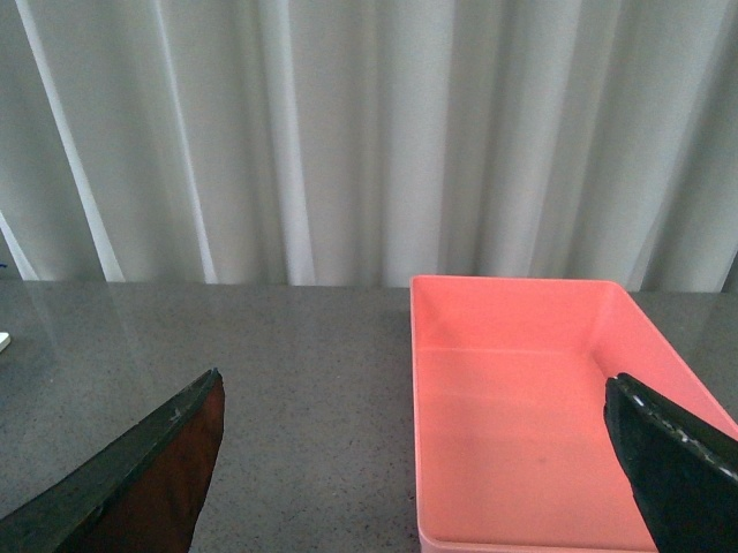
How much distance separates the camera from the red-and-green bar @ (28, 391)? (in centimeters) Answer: Can't see any red-and-green bar.
i need the depth for the bin @ (519, 402)
(in centimeters) Answer: 50 cm.
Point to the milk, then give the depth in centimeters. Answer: No milk in this image.
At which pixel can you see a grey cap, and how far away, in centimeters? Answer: Not in view.
the spot at (632, 46) or the spot at (707, 499) nearer to camera Answer: The spot at (707, 499).
Is the distance from the camera to the spot at (265, 141) smaller than the distance from the camera to the spot at (107, 490)? Answer: No.
